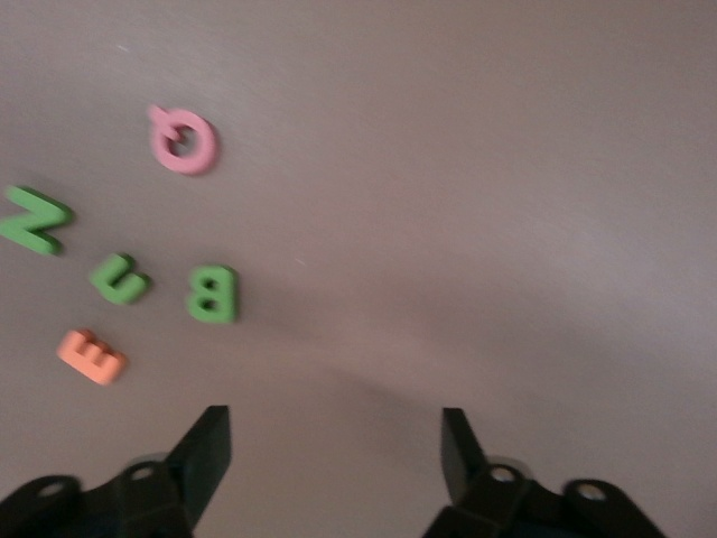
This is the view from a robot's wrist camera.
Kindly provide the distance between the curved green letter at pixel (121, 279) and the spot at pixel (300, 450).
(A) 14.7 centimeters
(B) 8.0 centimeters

(A)

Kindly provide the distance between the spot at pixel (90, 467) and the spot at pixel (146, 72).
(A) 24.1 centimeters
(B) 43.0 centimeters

(A)

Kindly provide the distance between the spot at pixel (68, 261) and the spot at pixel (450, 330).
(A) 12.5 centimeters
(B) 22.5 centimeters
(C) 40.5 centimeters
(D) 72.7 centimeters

(B)

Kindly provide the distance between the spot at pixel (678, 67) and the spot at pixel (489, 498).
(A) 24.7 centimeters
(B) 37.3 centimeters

(A)

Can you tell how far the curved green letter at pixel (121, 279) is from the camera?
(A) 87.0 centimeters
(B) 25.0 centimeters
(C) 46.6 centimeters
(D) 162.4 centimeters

(B)

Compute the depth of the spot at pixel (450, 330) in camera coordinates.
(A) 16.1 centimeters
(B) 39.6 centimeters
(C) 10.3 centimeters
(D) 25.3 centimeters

(D)

